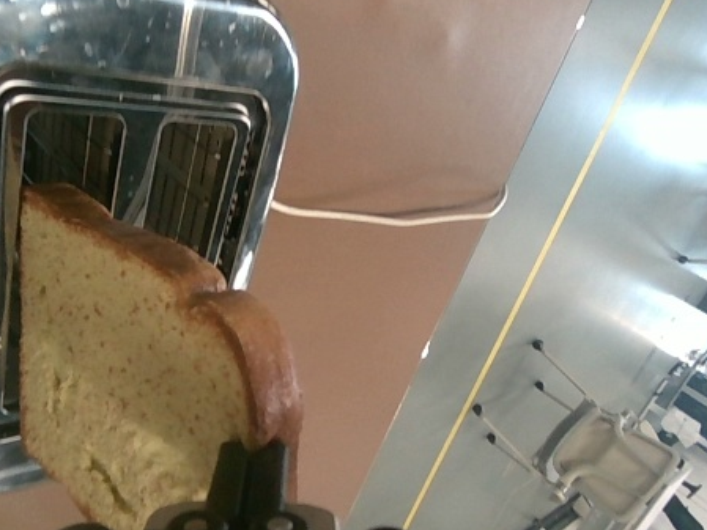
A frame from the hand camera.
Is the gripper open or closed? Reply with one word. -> Closed
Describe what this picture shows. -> A gripper holds a slice of bread next to a shiny metal toaster on a brown surface, with a chair on the floor in the background.
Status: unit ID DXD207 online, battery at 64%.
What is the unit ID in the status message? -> The unit ID is DXD207.
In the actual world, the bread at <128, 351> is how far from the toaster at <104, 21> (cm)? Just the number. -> 11.6
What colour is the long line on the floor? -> The line on the floor is yellow.
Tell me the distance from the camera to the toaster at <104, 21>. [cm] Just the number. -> 20.5
